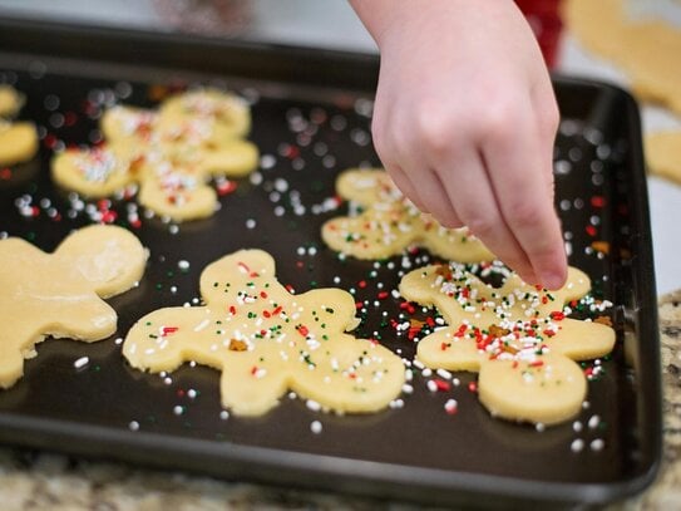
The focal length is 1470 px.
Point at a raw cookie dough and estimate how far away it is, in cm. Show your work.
Location: (269, 340)
Opposite edges: (146, 315), (401, 373)
Size in the image = sqrt((401 - 146)^2 + (373 - 315)^2) = 262 px
Actual size ≈ 8.5 cm
Distance = focal length * actual size / size in the image = 1470 * 8.5 / 262 = 47.7 cm
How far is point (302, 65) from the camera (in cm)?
62.0
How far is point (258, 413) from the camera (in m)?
0.46
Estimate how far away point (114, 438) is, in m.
0.43
